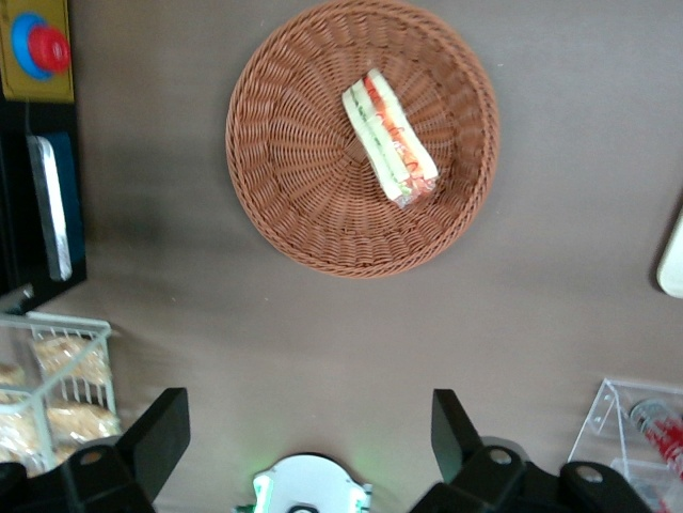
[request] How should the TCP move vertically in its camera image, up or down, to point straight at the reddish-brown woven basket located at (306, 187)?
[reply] Up, as the camera sees it.
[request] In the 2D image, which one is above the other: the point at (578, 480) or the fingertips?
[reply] In the 2D image, the fingertips are above the point at (578, 480).
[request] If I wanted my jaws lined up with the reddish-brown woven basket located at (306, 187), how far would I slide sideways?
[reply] Close to 3.2 centimeters left.
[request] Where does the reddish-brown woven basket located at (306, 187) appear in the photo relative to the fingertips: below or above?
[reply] In the photo, the reddish-brown woven basket located at (306, 187) is above the fingertips.
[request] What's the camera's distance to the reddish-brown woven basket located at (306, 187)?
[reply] The camera is 50.9 centimeters from the reddish-brown woven basket located at (306, 187).
